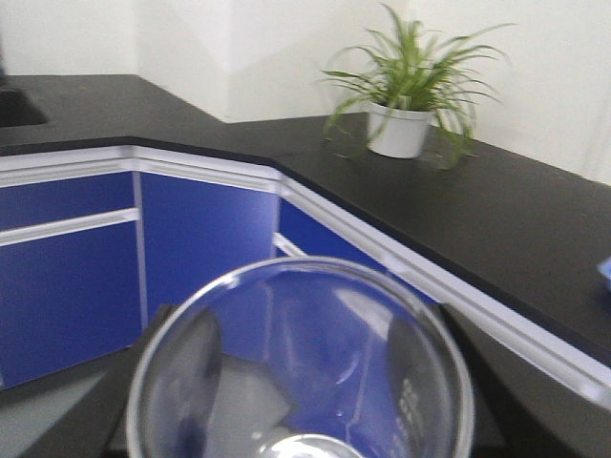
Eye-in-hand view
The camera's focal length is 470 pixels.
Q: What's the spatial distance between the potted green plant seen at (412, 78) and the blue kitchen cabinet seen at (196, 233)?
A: 68cm
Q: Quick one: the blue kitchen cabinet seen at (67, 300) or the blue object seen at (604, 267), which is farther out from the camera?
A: The blue kitchen cabinet
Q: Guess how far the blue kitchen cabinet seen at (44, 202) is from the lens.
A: 112cm
